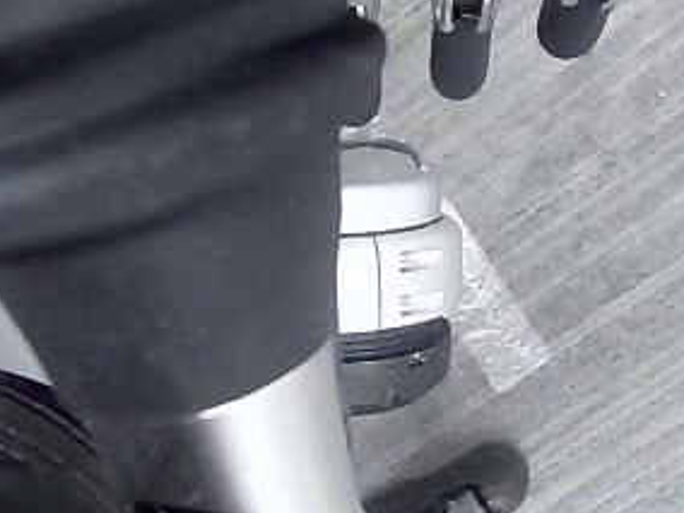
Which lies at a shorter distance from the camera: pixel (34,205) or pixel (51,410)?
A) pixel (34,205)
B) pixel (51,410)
A
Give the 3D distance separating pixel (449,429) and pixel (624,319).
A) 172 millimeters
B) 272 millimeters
A
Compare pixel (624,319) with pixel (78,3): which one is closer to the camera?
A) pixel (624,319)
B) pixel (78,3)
B
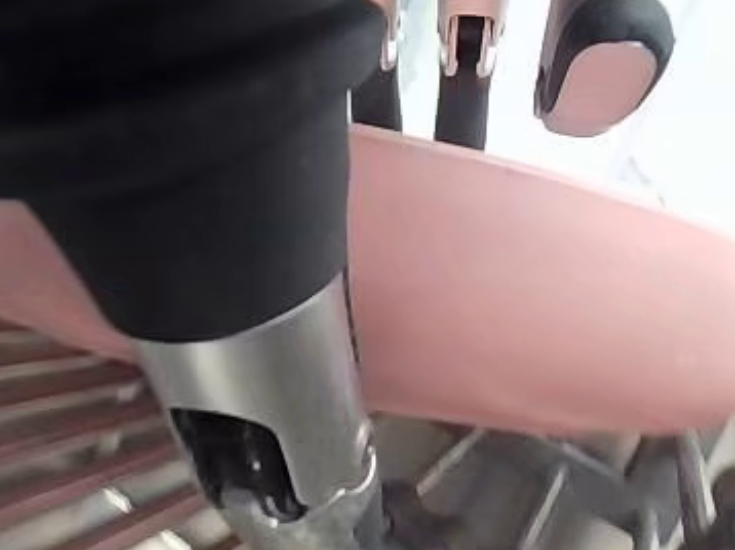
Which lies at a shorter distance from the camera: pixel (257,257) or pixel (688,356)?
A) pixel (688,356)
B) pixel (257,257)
B
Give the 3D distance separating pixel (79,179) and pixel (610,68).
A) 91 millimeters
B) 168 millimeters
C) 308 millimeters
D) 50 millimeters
A
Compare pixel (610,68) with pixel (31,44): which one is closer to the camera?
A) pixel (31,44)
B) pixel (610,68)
A
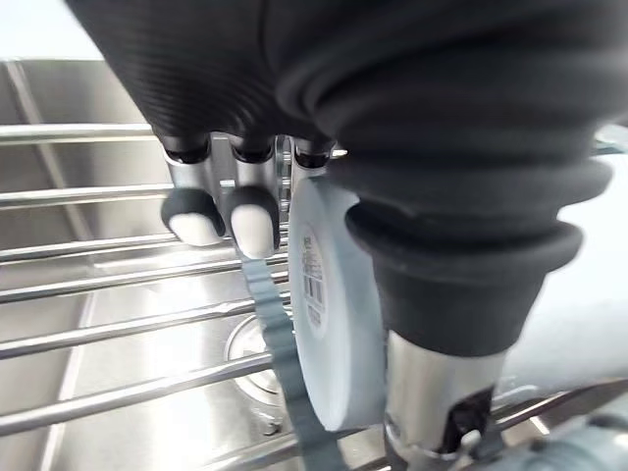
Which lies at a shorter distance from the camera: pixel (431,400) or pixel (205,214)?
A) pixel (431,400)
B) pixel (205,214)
A
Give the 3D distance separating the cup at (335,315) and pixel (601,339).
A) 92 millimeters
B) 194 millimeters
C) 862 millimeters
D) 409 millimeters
A
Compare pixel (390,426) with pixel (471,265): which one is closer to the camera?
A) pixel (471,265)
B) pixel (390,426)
A
